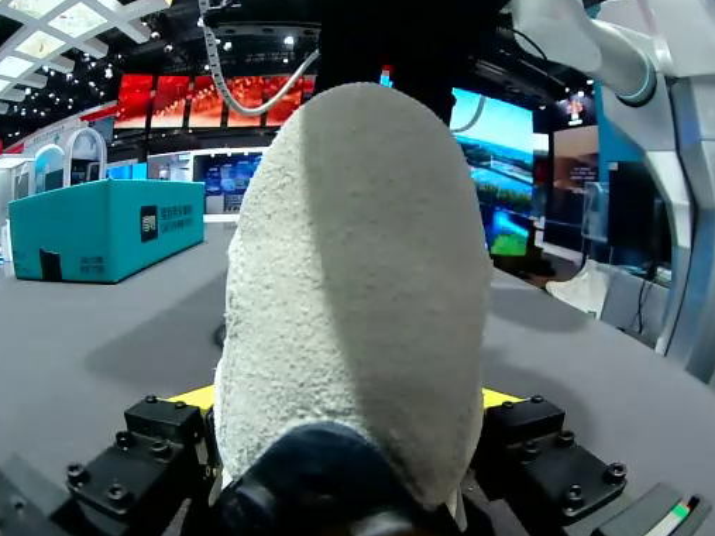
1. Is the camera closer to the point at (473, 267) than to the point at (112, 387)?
Yes
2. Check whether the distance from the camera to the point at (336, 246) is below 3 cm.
No
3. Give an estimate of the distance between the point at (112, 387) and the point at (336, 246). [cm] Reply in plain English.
Roughly 17.9 cm in a straight line.
